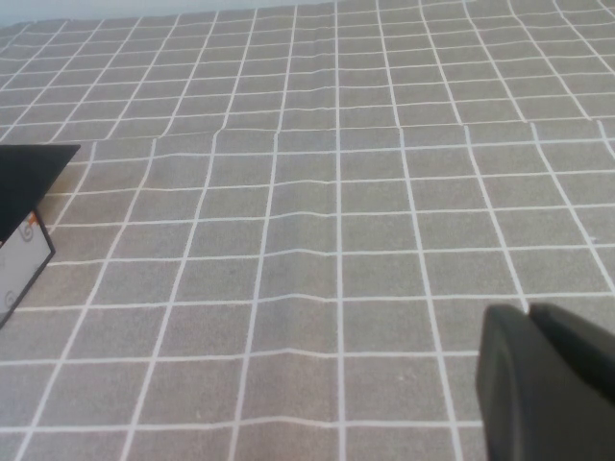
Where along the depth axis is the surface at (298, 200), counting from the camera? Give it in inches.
16.4 in.
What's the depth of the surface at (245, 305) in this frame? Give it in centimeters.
33.8 cm.
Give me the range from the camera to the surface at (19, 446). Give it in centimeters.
27.8 cm.
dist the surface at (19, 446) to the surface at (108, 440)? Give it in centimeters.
4.2 cm.
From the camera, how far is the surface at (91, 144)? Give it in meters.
0.505 m.
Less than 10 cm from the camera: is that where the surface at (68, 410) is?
No.
